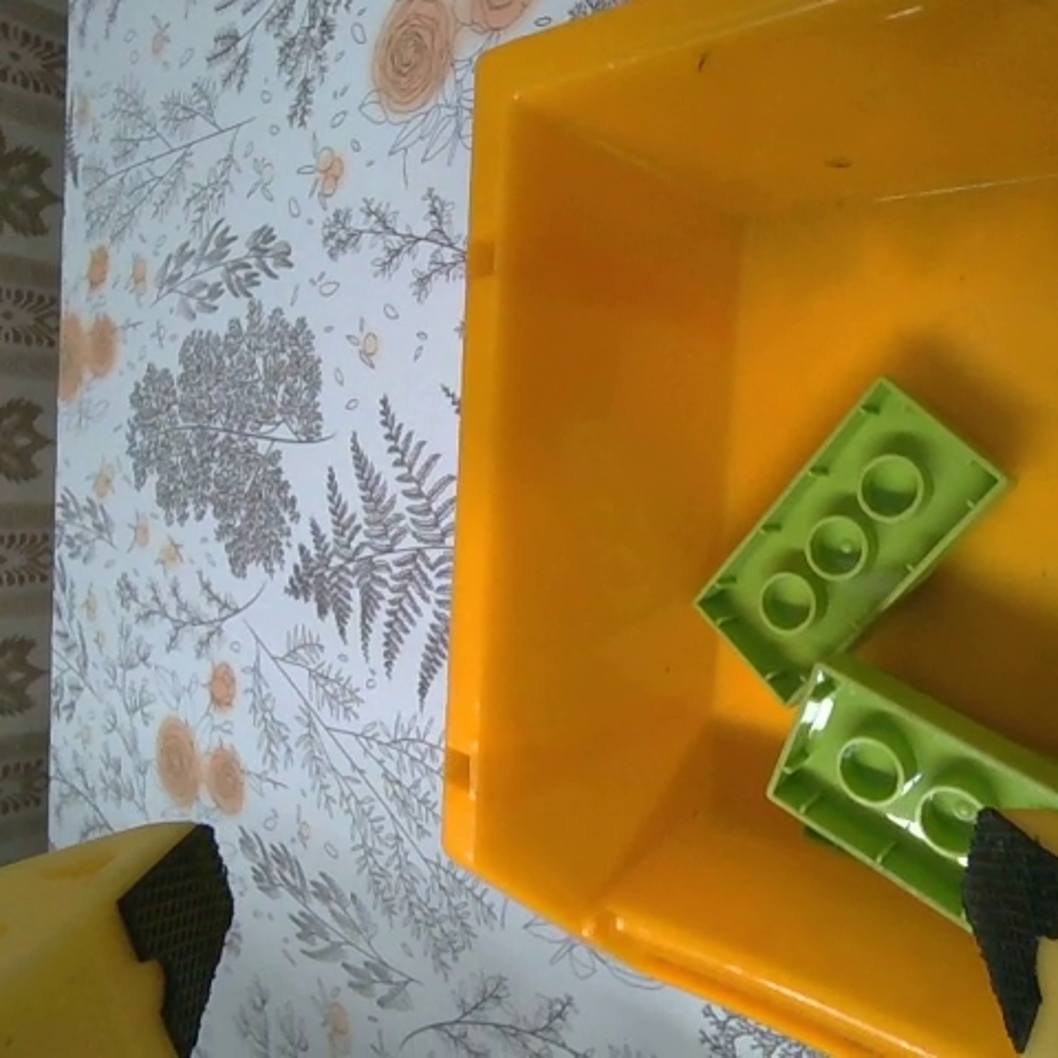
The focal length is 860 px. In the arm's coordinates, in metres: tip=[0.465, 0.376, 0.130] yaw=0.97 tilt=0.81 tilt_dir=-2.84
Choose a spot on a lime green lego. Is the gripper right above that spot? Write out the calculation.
Lime green lego: pixel (895, 486)
Where the gripper would land: (878, 731)
Error right in the image ≈ 0.000 m
Error up in the image ≈ 0.045 m
Image right, in the arm's axes = (cos(yaw), sin(yaw)) = (cos(0.97), sin(0.97)) = (0.565, 0.825)
Image up, in the arm's axes = (-sin(yaw), cos(yaw)) = (-0.825, 0.565)
Move = error right × image right + error up × image up = 0.000 × (0.565, 0.825) + 0.045 × (-0.825, 0.565) = (-0.037, 0.025) m
New position = tip + move = (0.465, 0.376) + (-0.037, 0.025) = (0.428, 0.401) m
Length of the move = √((-0.037)² + 0.025²) = 0.045 m
Lined up (within 0.02 m)? 0.045 ≥ 0.02, so no
